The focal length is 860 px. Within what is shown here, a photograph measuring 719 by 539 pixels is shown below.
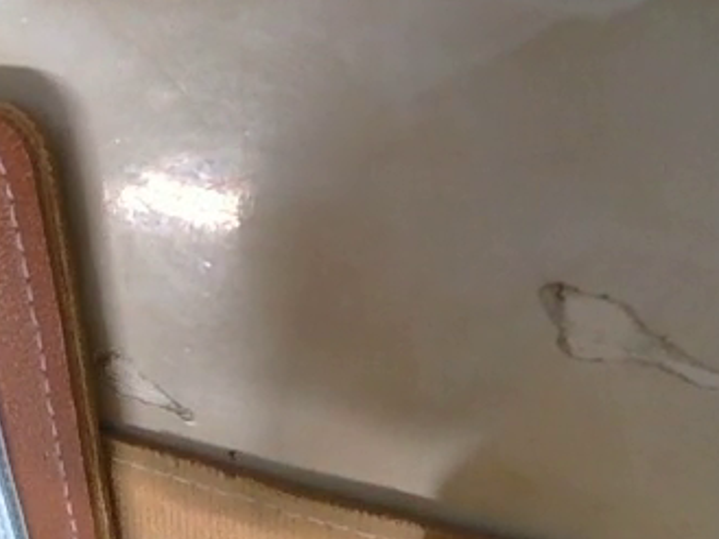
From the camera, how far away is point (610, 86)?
67mm

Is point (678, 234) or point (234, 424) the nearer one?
point (678, 234)

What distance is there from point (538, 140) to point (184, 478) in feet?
0.189

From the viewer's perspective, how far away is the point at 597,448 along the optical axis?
8.3 cm

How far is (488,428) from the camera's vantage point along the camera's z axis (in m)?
0.086

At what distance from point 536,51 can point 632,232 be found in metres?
0.017

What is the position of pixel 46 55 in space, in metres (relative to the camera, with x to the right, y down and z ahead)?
(-0.030, -0.020, 0.080)

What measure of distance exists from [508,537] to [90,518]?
0.047 meters

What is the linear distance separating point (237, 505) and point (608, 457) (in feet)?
0.139

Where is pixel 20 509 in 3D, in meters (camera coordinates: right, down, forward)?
(-0.040, 0.029, 0.100)

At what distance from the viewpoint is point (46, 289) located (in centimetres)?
8.3

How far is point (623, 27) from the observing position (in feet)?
0.211

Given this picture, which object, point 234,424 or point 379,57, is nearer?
point 379,57

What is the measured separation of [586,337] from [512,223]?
0.041ft

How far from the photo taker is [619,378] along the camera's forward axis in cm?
7.9

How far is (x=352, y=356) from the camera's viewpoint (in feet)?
0.284

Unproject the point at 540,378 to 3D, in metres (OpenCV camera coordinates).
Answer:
(0.017, 0.010, 0.081)

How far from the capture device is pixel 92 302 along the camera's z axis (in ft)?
0.306

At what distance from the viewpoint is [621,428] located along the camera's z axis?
81mm

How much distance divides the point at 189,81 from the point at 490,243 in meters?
0.031

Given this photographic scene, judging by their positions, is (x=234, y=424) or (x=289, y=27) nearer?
(x=289, y=27)
